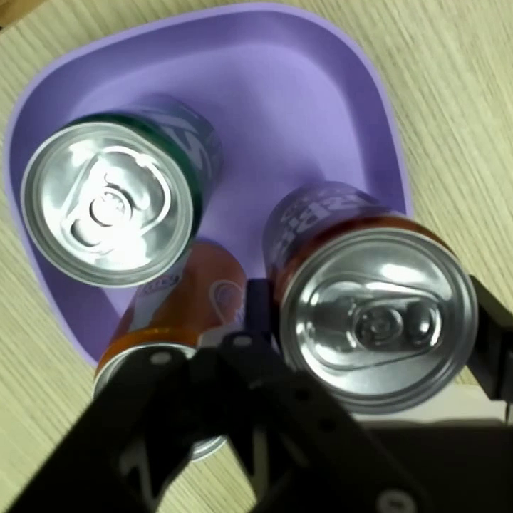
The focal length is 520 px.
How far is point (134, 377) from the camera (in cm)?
10.9
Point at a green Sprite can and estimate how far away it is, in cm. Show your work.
Position in the image: (123, 169)
Opposite edges: (50, 137), (194, 235)
Size in pixels = √((194 - 50)² + (235 - 137)²) = 174 px
Real size ≈ 5.1 cm
Distance = focal length · real size / size in pixels = 520 · 5.1 / 174 = 15.2 cm
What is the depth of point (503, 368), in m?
0.13
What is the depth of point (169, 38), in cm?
24.2
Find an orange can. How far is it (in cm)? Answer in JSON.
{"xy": [187, 301], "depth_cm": 20.6}
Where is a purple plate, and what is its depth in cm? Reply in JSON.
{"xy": [253, 61], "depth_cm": 25.1}
